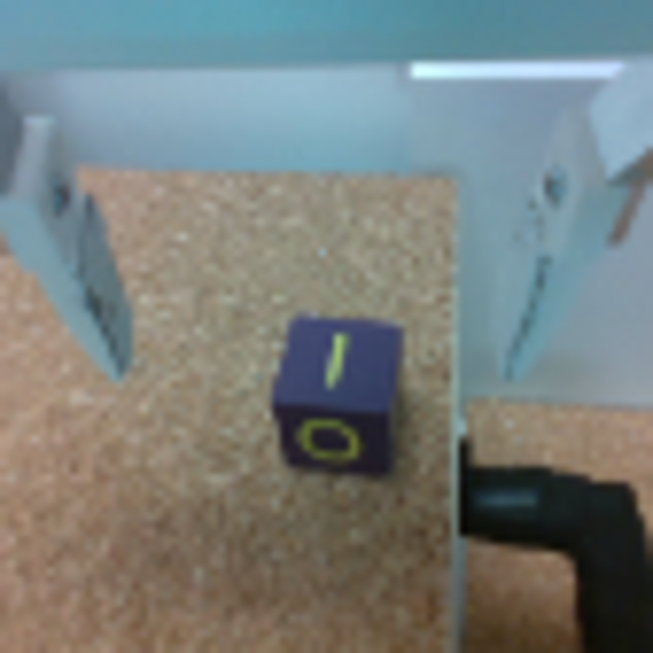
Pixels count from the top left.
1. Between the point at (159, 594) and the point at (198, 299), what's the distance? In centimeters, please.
about 11.7 cm
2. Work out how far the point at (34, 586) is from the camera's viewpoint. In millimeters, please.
about 240 mm
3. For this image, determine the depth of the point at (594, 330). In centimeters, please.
about 48.9 cm
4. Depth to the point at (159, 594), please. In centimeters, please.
about 23.6 cm
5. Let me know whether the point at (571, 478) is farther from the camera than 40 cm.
no
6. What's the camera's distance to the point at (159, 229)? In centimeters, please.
about 34.2 cm
